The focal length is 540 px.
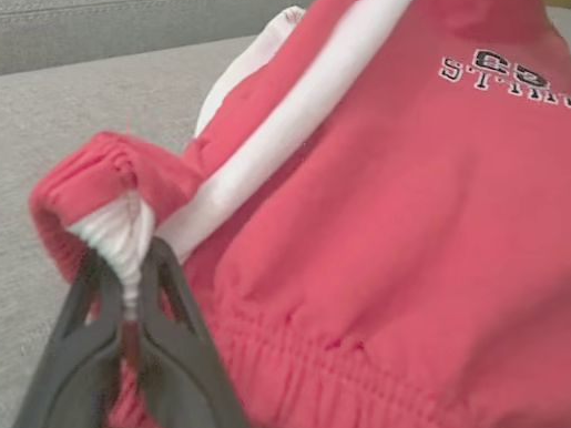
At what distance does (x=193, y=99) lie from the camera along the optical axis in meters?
0.25

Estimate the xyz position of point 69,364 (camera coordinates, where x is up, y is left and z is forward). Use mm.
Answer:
(-21, 29, 70)

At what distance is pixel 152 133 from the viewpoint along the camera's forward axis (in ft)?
0.71

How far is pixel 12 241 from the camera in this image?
0.15m

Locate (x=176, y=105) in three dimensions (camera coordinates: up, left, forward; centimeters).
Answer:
(4.8, 4.7, 23.9)

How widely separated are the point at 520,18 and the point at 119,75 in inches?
7.51

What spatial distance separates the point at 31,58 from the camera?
14.33 inches

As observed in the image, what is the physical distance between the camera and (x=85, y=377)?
0.07 metres

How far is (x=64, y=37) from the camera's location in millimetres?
378

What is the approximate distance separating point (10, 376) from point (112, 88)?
0.505ft

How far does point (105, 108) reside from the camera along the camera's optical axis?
0.22 m

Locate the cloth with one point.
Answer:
[415,231]

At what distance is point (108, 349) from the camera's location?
7.5cm
